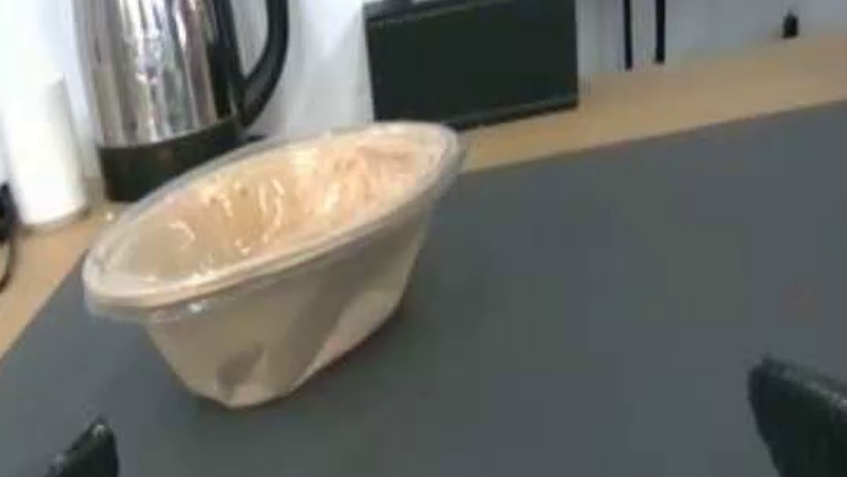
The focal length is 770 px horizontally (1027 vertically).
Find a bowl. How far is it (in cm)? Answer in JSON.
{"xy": [268, 260], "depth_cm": 30.5}
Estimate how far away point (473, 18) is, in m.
0.716
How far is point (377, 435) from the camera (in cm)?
32.5
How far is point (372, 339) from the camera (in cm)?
40.4
